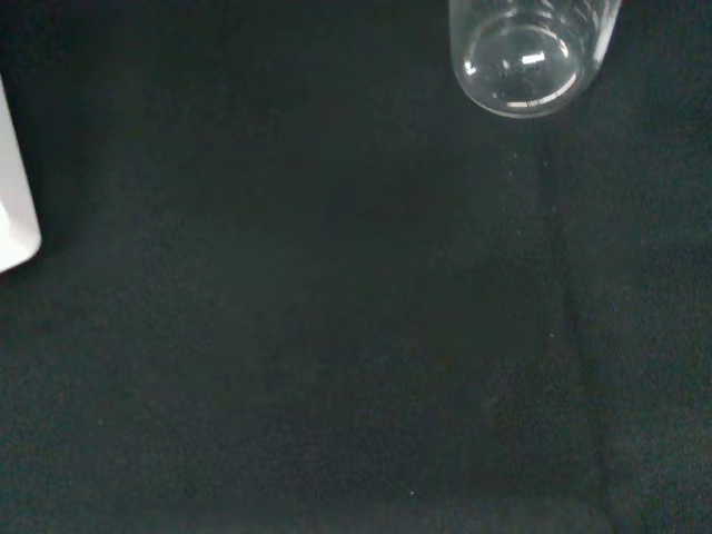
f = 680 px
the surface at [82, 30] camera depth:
27 cm
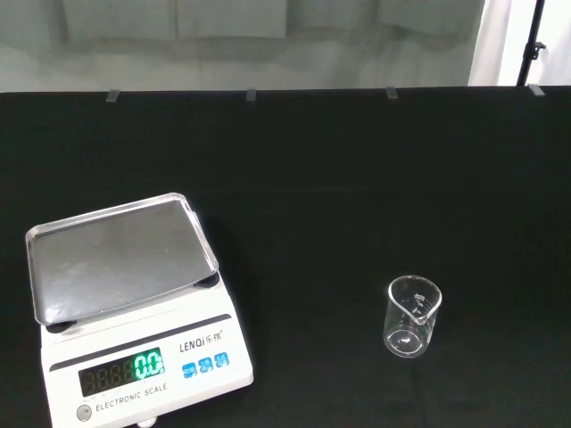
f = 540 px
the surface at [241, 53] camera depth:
115 cm
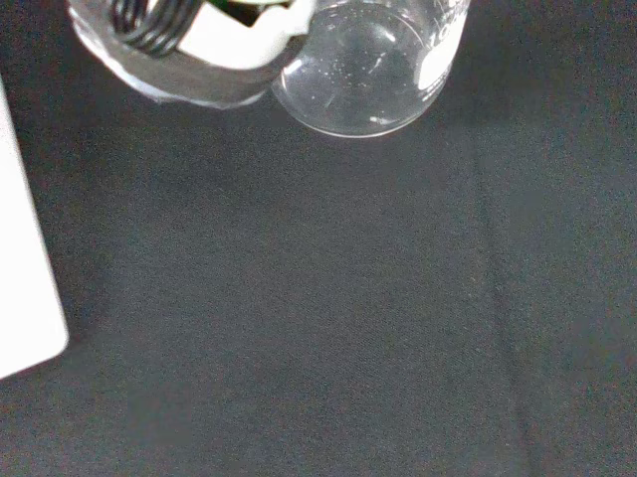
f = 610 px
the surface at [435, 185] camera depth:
27 cm
